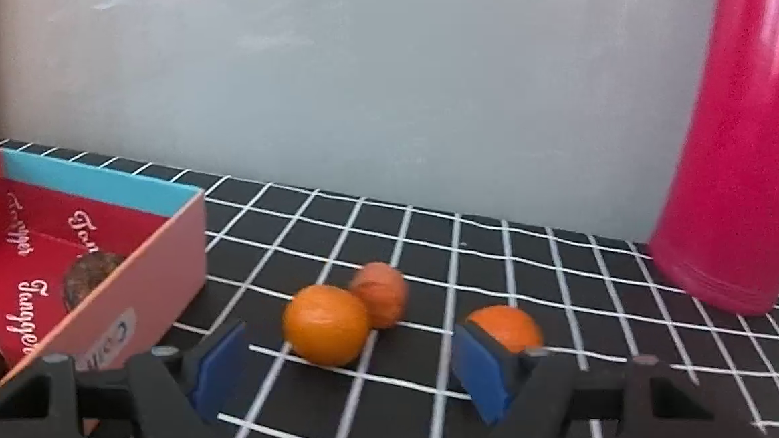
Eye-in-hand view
Question: How wide is the orange seen at 325,322, for grasping purposes in inches? Tell me briefly.
Answer: The span of the orange seen at 325,322 from edge to edge is 1.6 in.

Question: Estimate the camera's range to the orange seen at 325,322. (in inches) Tell me briefly.
Answer: Seen from the camera, the orange seen at 325,322 lies at a depth of 8.6 in.

